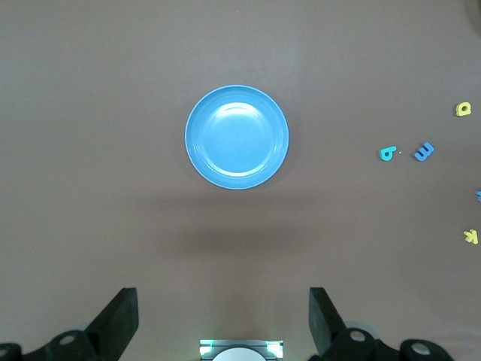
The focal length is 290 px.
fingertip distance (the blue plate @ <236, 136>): 436 mm
